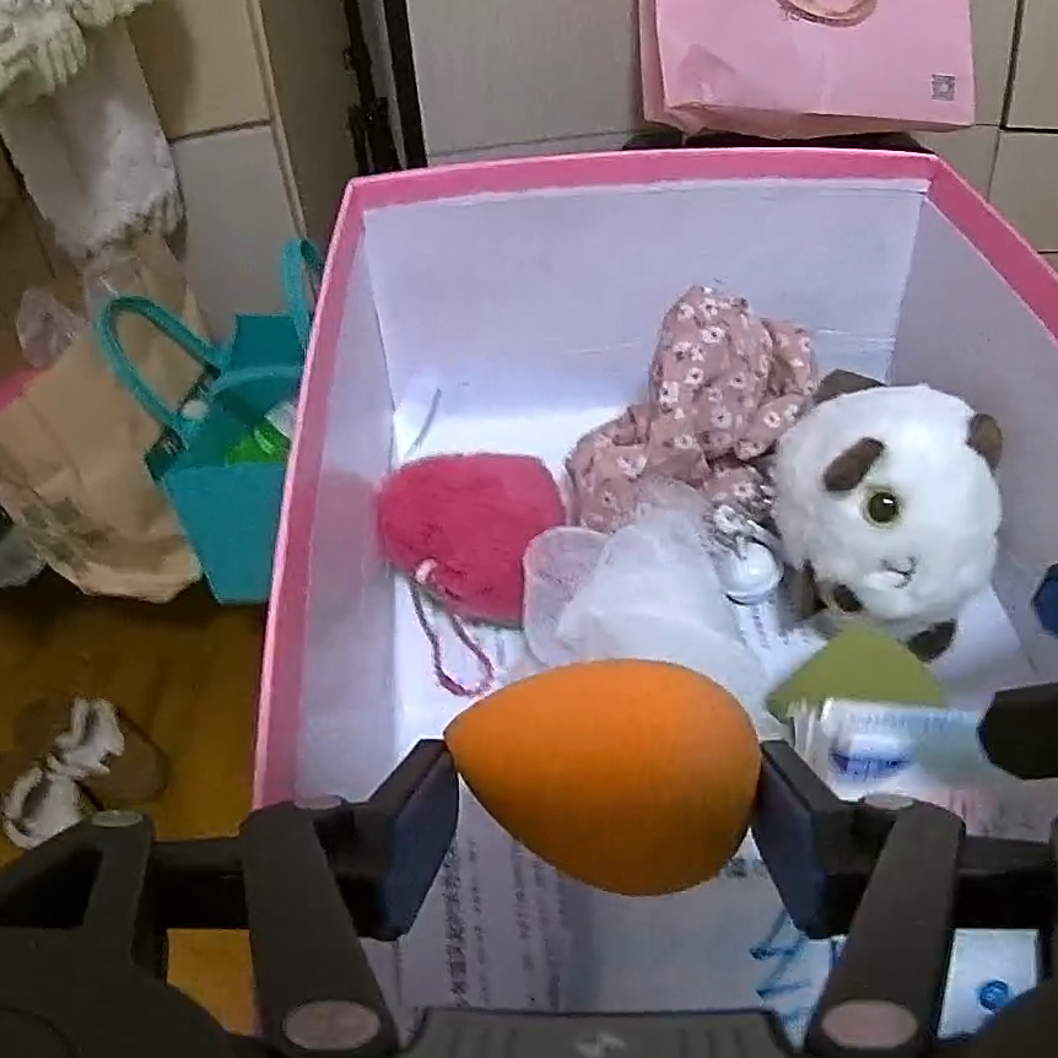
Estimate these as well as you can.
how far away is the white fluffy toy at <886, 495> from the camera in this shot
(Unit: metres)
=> Looks like 0.236 m.
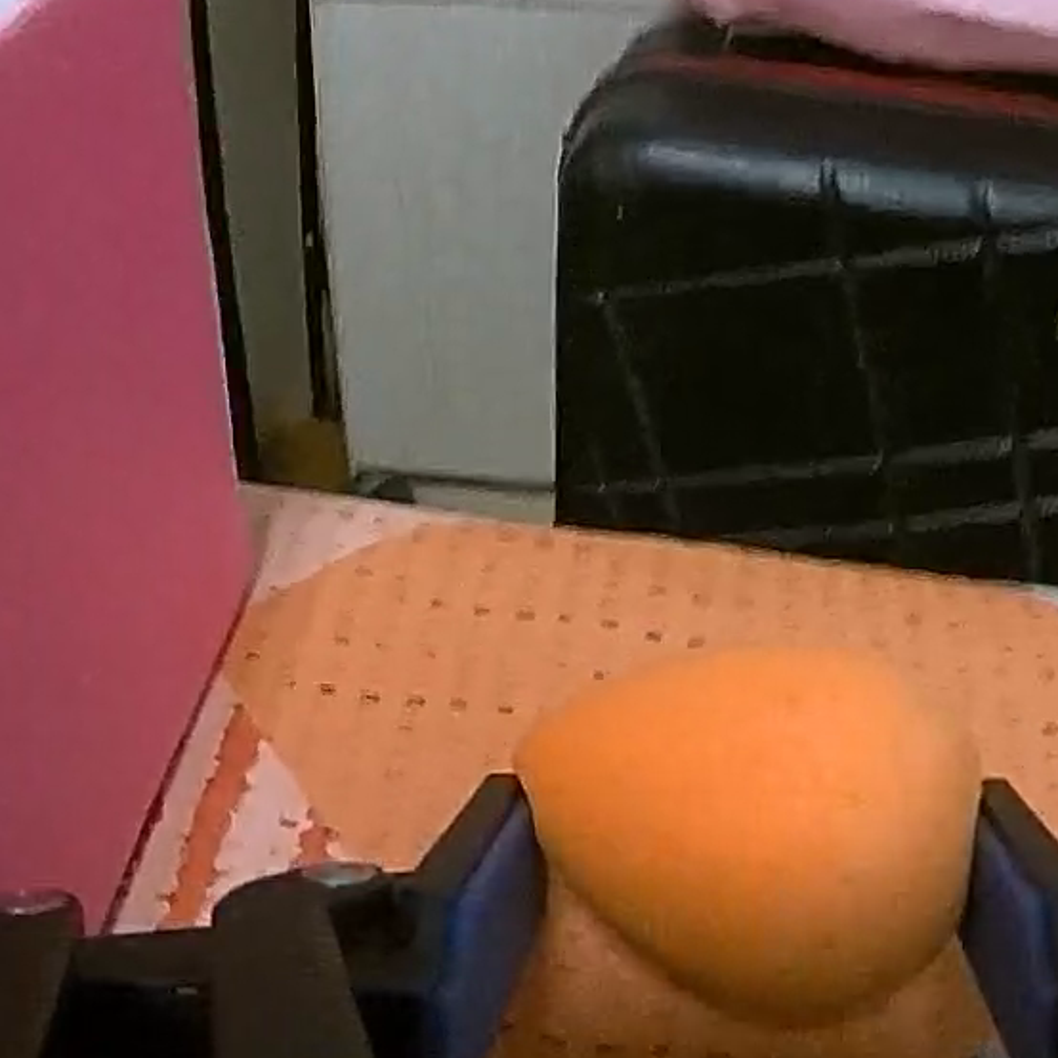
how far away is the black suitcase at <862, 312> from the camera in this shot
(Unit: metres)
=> Looks like 0.692 m.
